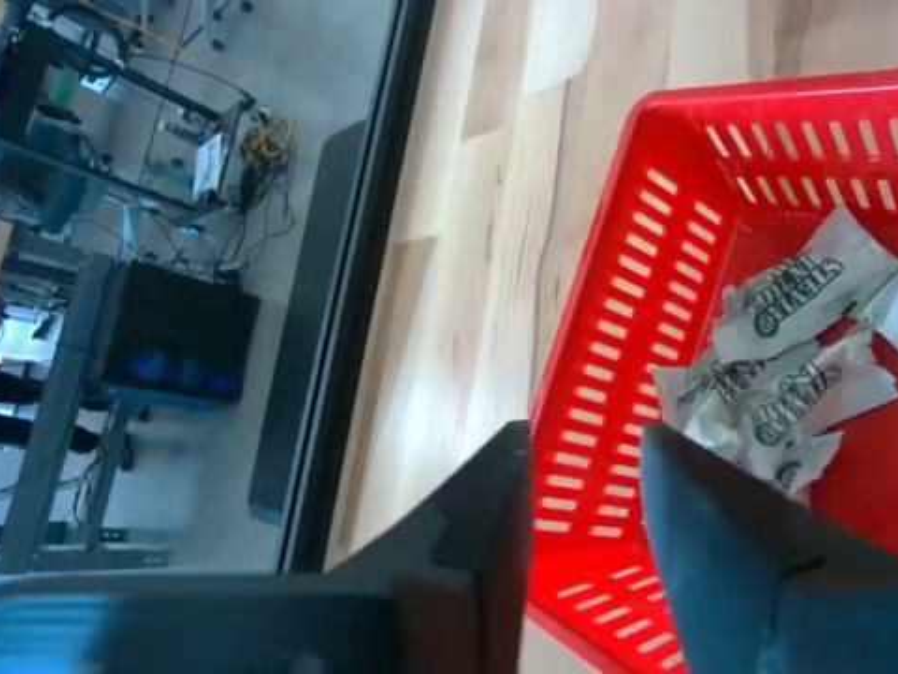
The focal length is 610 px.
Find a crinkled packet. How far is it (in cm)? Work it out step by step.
Pixel: (792, 300)
Edges: (718, 351), (872, 238)
Apparent size = √((872 - 718)² + (351 - 238)²) = 191 px
Physical size ≈ 5.4 cm
Distance = focal length · physical size / apparent size = 610 · 5.4 / 191 = 17.2 cm
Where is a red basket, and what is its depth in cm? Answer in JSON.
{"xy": [741, 158], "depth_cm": 17.9}
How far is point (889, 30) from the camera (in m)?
0.193
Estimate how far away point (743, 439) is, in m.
0.180
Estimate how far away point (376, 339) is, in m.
0.345
